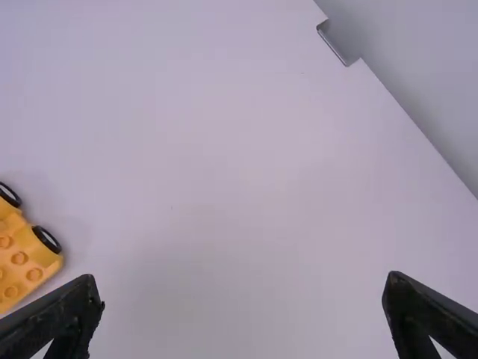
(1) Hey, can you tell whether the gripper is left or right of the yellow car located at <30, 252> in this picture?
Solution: Right.
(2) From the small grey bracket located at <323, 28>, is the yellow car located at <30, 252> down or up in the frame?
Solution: Down.
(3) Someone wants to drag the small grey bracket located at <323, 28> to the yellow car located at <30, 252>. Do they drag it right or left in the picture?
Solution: Left.
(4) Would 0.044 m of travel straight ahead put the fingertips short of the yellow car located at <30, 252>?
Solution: Yes.
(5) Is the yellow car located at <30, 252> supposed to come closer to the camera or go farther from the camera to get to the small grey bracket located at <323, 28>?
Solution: Farther.
